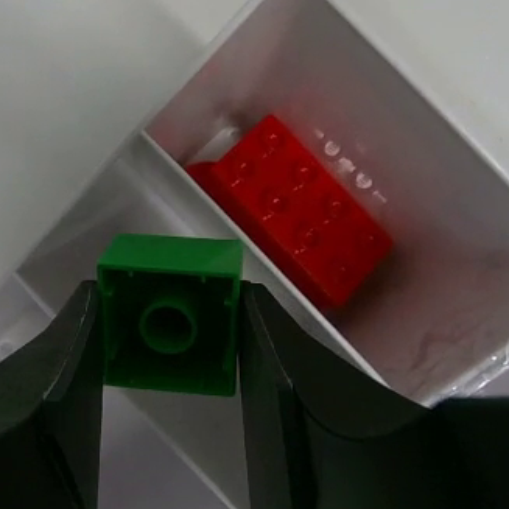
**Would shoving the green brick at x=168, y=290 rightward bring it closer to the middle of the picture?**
Yes.

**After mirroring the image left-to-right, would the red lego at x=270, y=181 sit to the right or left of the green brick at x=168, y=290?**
Left.

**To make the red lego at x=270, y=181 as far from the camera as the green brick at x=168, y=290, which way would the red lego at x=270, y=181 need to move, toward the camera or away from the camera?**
Toward the camera.

